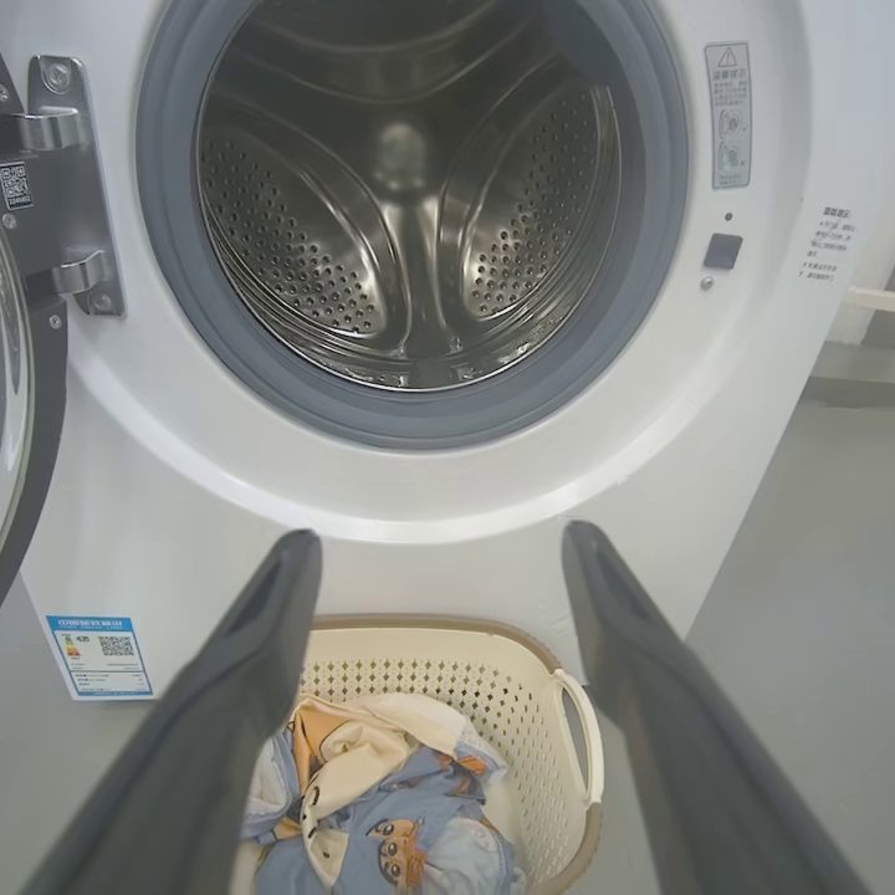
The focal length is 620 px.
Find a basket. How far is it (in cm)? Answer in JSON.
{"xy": [472, 663], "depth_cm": 52.2}
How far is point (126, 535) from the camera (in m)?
0.433
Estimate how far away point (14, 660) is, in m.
0.561
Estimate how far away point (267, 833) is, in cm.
43.3
